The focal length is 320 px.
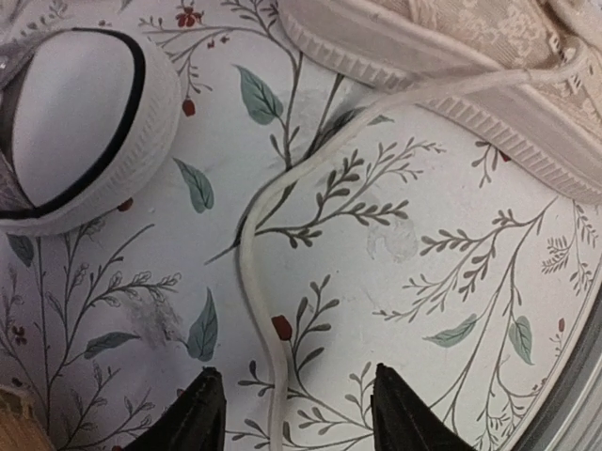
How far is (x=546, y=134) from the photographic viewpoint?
101mm

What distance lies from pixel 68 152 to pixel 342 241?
4.22 inches

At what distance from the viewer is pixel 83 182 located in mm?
90

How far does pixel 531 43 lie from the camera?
7.6cm

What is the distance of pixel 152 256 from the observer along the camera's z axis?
0.12 metres

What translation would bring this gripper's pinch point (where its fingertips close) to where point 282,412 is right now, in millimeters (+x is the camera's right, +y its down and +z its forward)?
(-7, 33, 31)

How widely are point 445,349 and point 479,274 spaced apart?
0.04 m

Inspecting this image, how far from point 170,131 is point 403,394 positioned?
0.11m

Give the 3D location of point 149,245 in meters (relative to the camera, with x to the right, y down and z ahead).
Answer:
(-0.062, 0.010, 0.124)

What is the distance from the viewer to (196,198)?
0.13m

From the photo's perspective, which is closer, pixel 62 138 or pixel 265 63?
pixel 62 138

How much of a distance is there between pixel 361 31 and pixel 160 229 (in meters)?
0.11

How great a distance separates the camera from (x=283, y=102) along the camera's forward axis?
12.8cm

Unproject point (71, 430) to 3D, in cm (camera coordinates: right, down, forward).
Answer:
(-12.5, 11.5, 11.9)

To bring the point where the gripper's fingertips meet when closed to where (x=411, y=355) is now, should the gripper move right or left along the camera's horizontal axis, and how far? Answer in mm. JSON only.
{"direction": "right", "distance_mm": 50}

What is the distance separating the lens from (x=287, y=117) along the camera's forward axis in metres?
0.13

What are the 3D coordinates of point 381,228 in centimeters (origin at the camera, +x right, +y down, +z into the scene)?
(3.4, 0.3, 12.9)

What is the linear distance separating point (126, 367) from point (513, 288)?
0.19 m

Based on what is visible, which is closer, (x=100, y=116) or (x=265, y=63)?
(x=100, y=116)

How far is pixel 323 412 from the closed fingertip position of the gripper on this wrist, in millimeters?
48

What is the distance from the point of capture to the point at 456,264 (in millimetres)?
130

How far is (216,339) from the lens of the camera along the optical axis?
124mm

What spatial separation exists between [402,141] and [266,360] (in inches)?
4.29

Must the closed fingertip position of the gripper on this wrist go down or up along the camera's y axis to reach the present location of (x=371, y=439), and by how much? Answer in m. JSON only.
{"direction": "down", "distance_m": 0.052}

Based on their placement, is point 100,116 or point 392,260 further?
point 392,260
